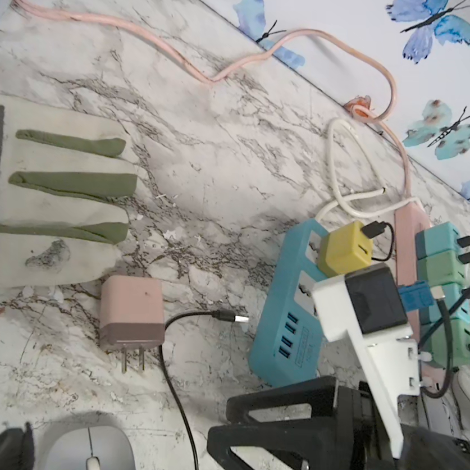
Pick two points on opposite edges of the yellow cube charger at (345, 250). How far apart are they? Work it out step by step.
Actual size ≈ 5.3 cm
Edge pixels: (317, 265), (370, 239)
Size in pixels = √((370 − 317)² + (265 − 239)²) = 59 px
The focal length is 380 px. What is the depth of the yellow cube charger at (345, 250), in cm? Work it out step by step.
Depth = focal length × actual size ÷ size in pixels = 380 × 5.3 ÷ 59 = 34.1 cm
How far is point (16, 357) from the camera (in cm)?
23.6
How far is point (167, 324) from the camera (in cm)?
29.5
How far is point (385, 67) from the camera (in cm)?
56.0
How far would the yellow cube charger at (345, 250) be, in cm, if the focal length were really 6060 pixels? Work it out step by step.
Depth = focal length × actual size ÷ size in pixels = 6060 × 5.3 ÷ 59 = 544.4 cm
